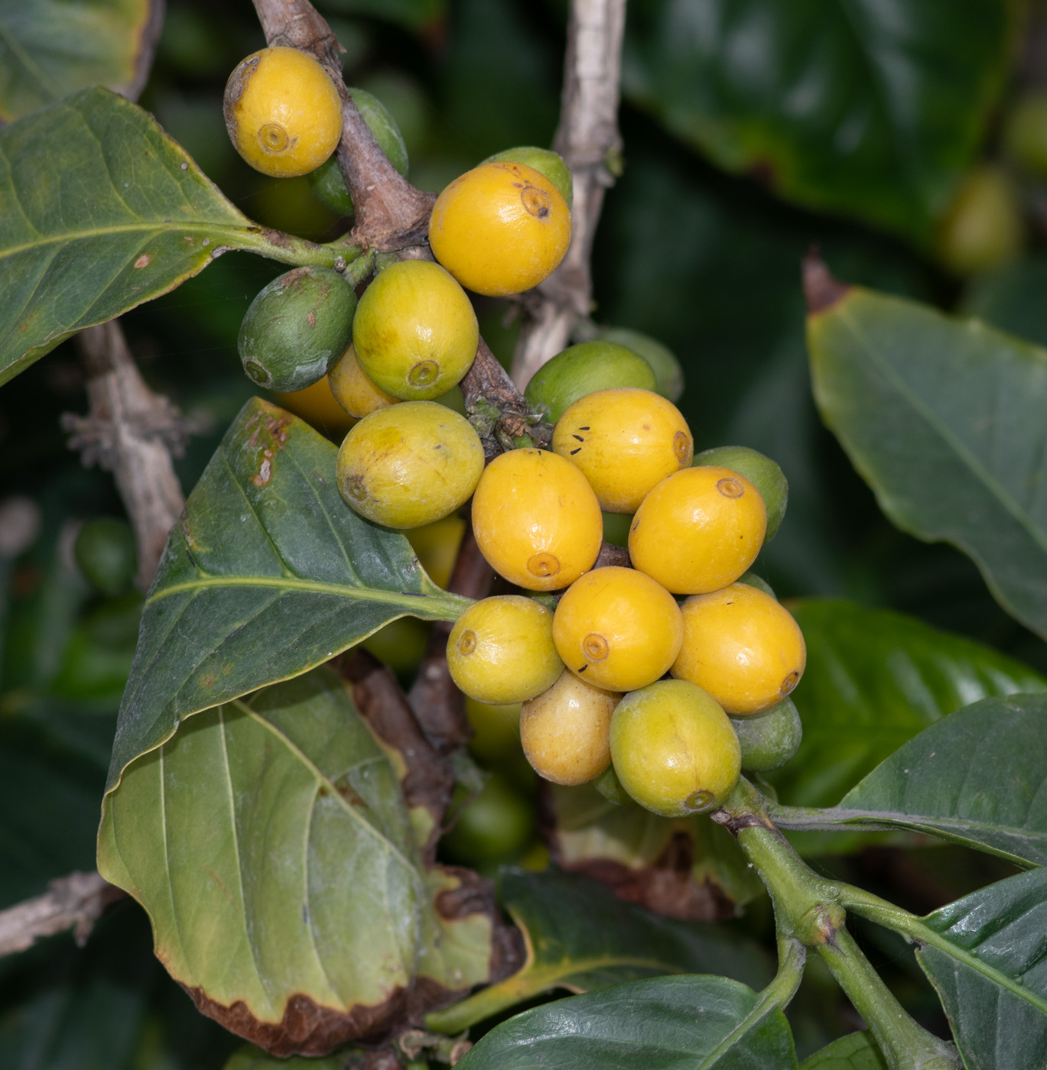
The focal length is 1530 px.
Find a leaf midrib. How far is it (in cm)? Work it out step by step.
Pixel: (323, 588)
Opposite edges: (155, 591), (470, 601)
Size in pixels = √((470 - 155)² + (601 - 591)²) = 315 px
True size ≈ 3.3 cm
Depth = focal length × true size / size in pixels = 1530 × 3.3 / 315 = 16.0 cm
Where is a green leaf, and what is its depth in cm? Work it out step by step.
Pixel: (262, 581)
Opposite edges: (108, 786), (336, 449)
Size in pixels = √((336 - 108)² + (786 - 449)²) = 407 px
True size ≈ 4.3 cm
Depth = focal length × true size / size in pixels = 1530 × 4.3 / 407 = 16.2 cm
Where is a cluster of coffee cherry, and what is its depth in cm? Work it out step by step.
Pixel: (538, 510)
Opposite edges: (248, 60), (736, 777)
Size in pixels = √((736 - 248)² + (777 - 60)²) = 867 px
True size ≈ 8.7 cm
Depth = focal length × true size / size in pixels = 1530 × 8.7 / 867 = 15.4 cm
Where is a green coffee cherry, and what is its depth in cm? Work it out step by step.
Pixel: (383, 136)
Opposite edges: (326, 205), (388, 111)
Size in pixels = √((388 - 326)² + (205 - 111)²) = 113 px
True size ≈ 1.2 cm
Depth = focal length × true size / size in pixels = 1530 × 1.2 / 113 = 16.2 cm
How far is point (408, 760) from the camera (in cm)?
19.0
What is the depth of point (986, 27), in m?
0.290
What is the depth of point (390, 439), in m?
0.150
